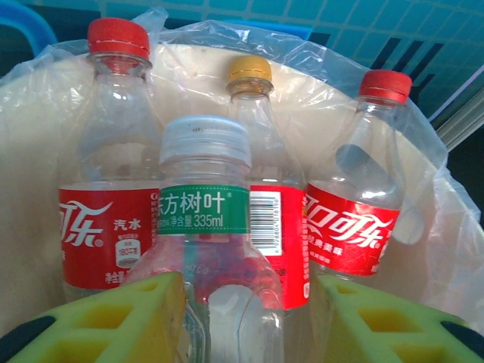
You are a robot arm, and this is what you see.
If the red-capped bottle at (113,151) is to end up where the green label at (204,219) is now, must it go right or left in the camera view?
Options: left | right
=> right
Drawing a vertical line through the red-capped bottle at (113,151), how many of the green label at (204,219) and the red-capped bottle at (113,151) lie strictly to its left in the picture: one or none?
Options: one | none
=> none
